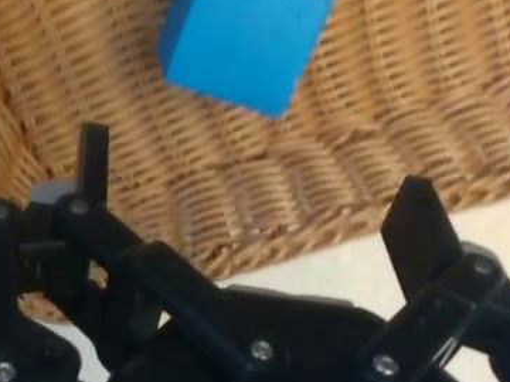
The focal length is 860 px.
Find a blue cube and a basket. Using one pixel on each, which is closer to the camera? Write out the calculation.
Blue cube: at (250, 10), depth ≈ 30.9 cm
Basket: at (451, 74), depth ≈ 38.1 cm
Depths: 30.9 < 38.1
Closer to the camera: blue cube
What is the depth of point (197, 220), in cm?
39.0
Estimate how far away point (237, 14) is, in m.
0.310
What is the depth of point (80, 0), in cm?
36.0
